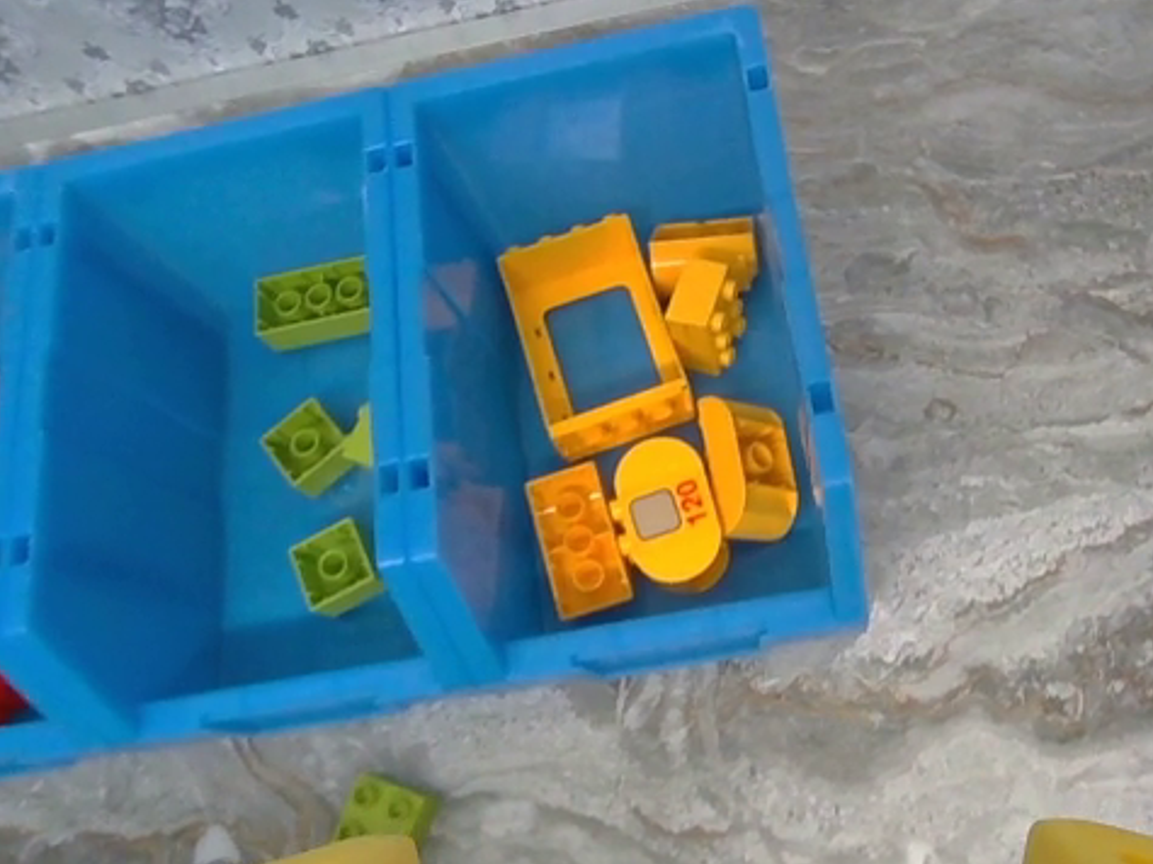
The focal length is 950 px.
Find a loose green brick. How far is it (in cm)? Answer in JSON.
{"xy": [387, 809], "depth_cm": 38.6}
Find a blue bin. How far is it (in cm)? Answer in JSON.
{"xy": [663, 637], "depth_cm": 35.7}
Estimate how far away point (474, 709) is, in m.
0.417
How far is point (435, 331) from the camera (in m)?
0.356
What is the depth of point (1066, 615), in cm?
39.6
